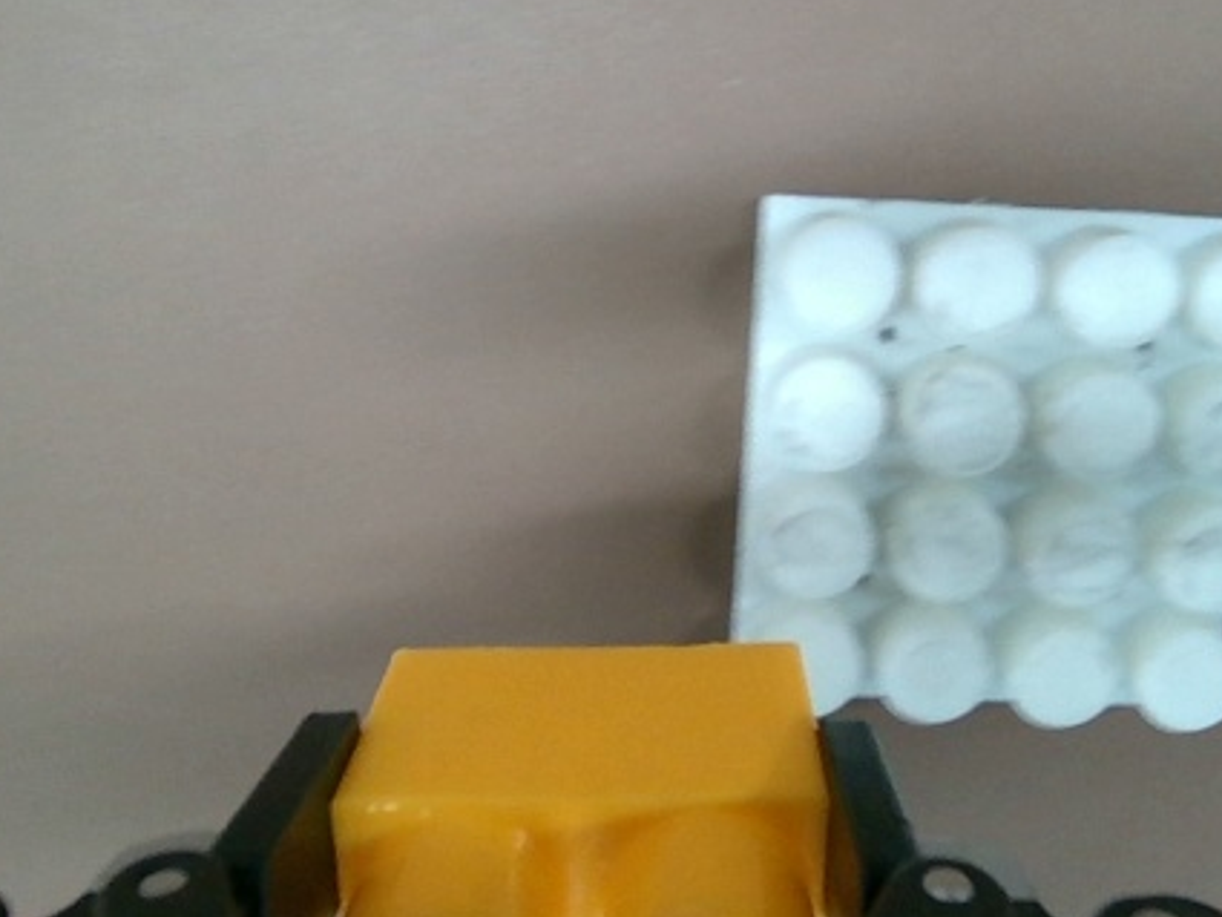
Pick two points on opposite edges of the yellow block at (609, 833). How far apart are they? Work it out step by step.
Physical span ≈ 5.9 cm
Endpoints: (337, 833), (823, 833)
Span in the image = 823 - 337 = 486 px
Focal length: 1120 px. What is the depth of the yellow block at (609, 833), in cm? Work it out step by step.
Depth = focal length × physical span / span in the image = 1120 × 5.9 / 486 = 13.6 cm
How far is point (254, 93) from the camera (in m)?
0.257
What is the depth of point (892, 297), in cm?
24.9
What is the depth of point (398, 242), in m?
0.265
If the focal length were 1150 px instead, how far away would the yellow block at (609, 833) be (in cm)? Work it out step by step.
Depth = focal length × physical span / span in the image = 1150 × 5.9 / 486 = 14.0 cm
